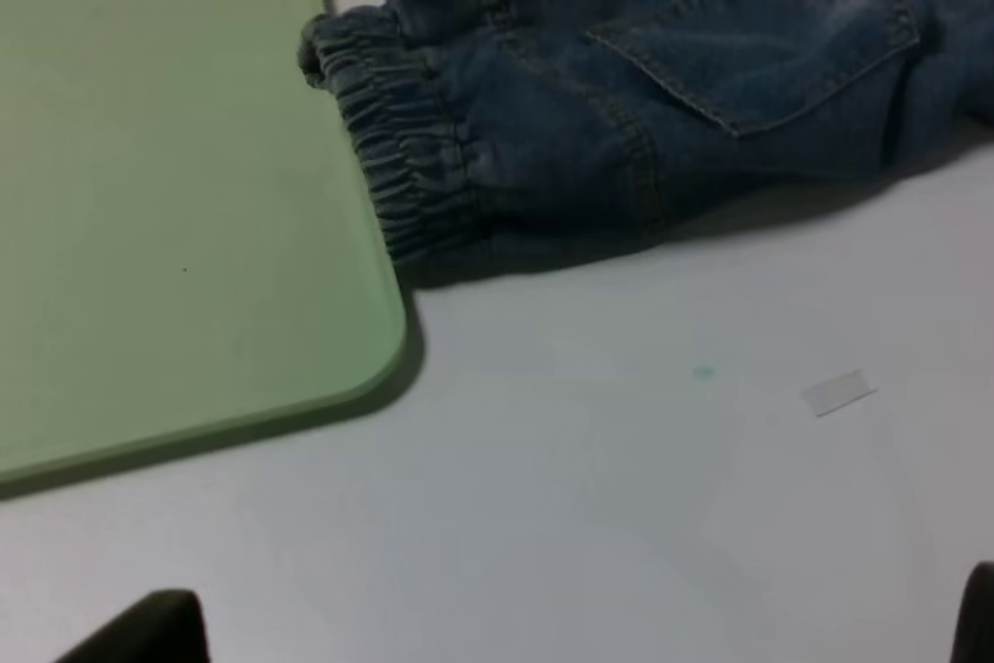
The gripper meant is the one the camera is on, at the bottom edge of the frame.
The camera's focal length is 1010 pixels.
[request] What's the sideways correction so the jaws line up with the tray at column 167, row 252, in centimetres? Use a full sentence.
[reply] Lining my fingers up with the tray at column 167, row 252 takes a sideways move of 13.6 centimetres left.
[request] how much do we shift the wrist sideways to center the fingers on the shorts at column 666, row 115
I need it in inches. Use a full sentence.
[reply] Seen from the wrist camera, the shorts at column 666, row 115 is offset from the fingertips by 1.7 inches right.
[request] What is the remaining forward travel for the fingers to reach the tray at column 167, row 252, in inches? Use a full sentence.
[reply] Along the tool axis, the tray at column 167, row 252 sits beyond the tool tip by 10.1 inches.
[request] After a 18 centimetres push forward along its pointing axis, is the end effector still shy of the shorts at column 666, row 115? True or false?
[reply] True.
